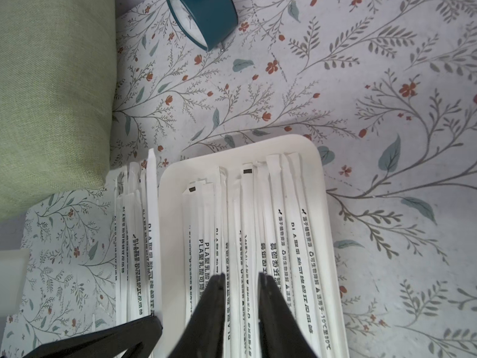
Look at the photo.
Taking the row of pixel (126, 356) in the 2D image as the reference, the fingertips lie above it.
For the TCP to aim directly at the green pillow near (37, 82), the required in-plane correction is 10 inches left and 3 inches up.
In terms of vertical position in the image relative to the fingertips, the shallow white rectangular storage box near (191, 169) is further up.
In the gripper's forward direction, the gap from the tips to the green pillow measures 8 inches.
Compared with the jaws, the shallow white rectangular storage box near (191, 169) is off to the left.
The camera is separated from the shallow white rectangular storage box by 10 inches.
